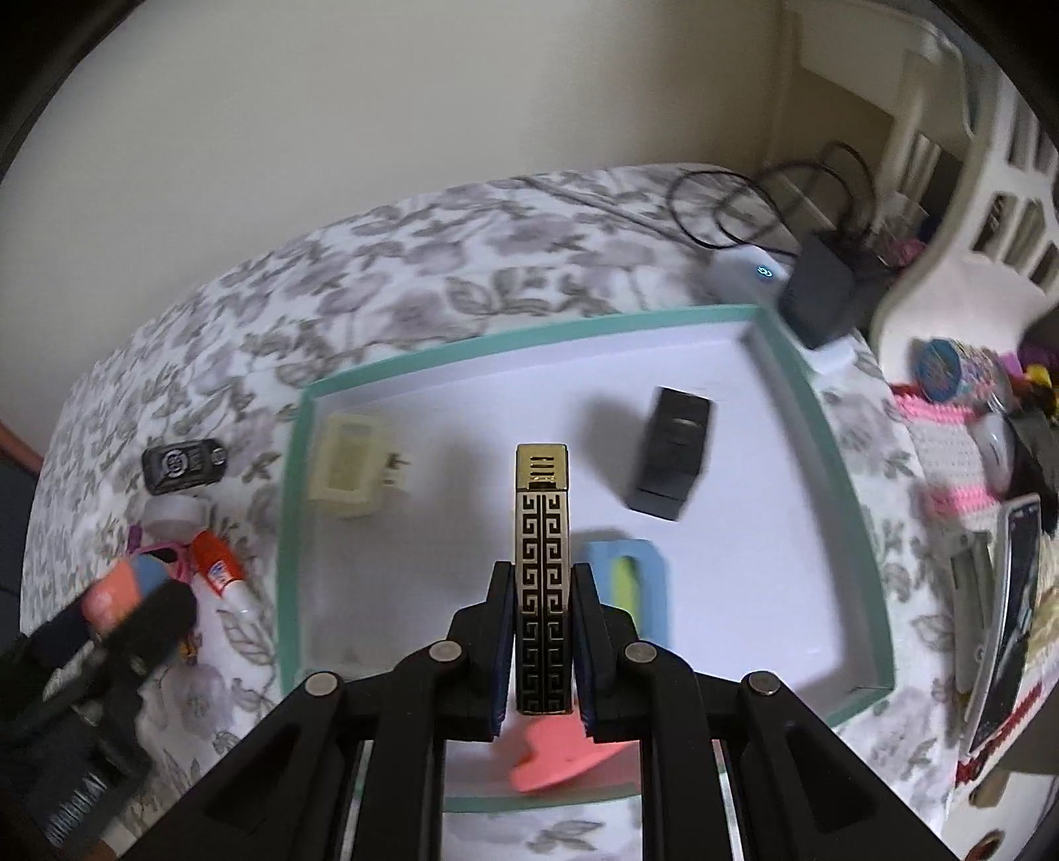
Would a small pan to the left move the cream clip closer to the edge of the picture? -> no
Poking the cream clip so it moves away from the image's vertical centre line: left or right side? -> right
